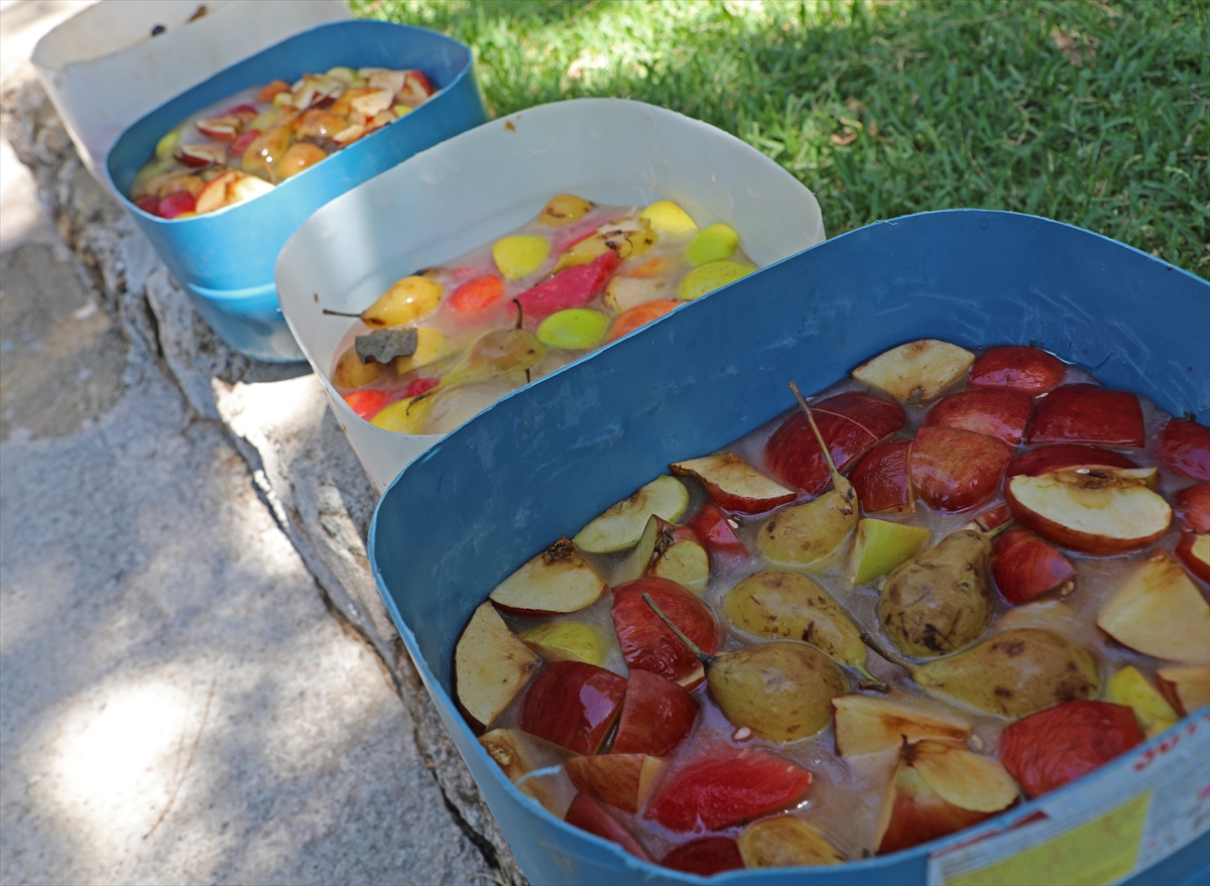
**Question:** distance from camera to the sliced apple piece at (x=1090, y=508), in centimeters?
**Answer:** It's 63 centimeters away.

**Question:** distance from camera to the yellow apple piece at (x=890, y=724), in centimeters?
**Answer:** It's 59 centimeters away.

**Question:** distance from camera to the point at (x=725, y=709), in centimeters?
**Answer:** It's 62 centimeters away.

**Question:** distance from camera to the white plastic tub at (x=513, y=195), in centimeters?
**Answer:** It's 102 centimeters away.

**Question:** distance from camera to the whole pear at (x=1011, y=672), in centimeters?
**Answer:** It's 58 centimeters away.

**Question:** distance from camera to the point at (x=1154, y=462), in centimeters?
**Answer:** It's 67 centimeters away.

